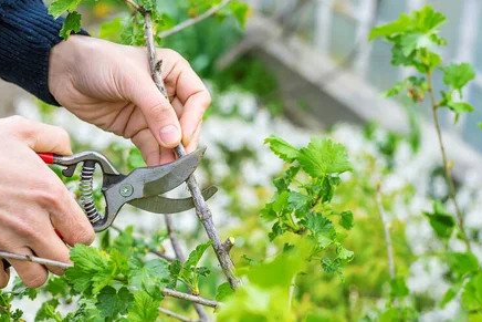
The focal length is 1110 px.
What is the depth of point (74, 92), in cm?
95.7
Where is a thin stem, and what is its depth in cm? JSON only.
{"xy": [46, 263], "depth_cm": 77.8}
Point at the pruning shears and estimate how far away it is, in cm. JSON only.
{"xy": [125, 187], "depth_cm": 85.2}
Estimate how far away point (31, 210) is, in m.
0.788
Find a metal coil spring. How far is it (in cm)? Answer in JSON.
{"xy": [87, 193], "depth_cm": 84.9}
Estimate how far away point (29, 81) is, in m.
0.980
